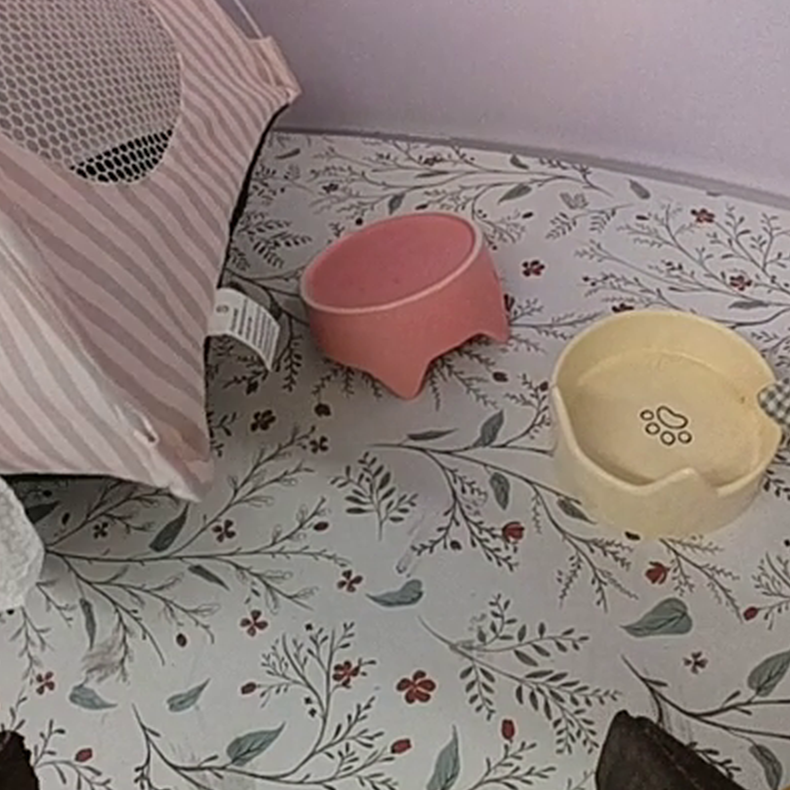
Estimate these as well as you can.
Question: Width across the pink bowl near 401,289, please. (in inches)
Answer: about 4.5 in

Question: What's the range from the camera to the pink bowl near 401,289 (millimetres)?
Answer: about 392 mm

